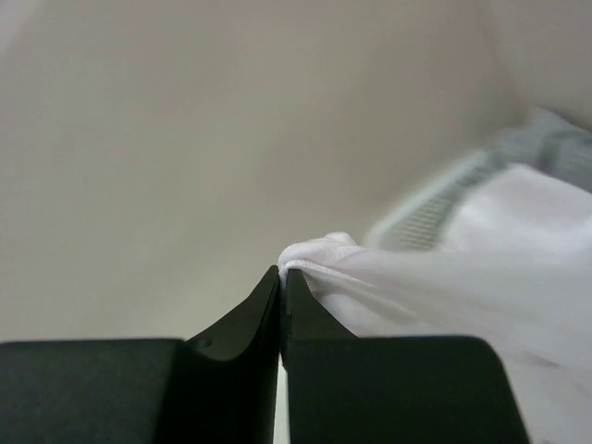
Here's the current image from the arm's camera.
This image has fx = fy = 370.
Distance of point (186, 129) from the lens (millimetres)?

369 mm

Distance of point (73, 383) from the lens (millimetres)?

31 mm

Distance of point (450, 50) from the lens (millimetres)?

378 mm

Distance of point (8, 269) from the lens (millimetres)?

422 mm

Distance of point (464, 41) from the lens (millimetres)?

373 mm

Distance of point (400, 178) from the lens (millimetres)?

479 mm

